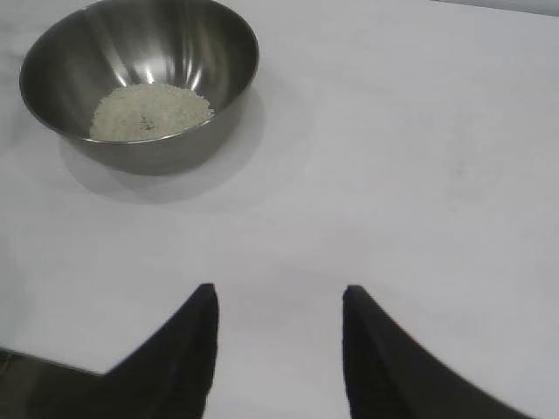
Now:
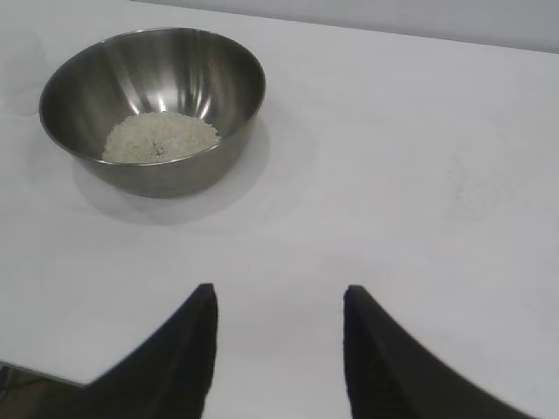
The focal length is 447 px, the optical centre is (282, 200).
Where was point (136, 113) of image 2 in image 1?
[124, 85]
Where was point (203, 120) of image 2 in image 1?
[194, 91]
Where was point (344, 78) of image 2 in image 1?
[341, 45]
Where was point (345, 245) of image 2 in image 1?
[345, 222]
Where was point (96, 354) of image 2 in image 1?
[92, 339]
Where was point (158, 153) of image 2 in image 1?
[148, 127]
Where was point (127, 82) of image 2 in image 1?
[113, 52]
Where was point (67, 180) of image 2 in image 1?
[54, 158]
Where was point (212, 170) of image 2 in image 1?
[205, 146]
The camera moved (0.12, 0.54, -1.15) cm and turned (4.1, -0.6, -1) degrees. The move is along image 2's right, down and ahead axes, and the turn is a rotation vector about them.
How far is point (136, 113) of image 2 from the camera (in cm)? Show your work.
Same point in image 1: (124, 85)
Lens distortion: small
Without the rotation = (124, 85) rotated by (-4.1, 0.6, 1) degrees = (133, 116)
Parallax in x = 133 - 136 = -3 px, too small to triangulate
Estimated depth ≈ 39.0 cm
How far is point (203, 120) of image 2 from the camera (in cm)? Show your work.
Same point in image 1: (194, 91)
Lens distortion: small
Without the rotation = (194, 91) rotated by (-4.1, 0.6, 1) degrees = (202, 123)
Parallax in y = 123 - 120 = 3 px, too small to triangulate
Estimated depth ≈ 39.1 cm
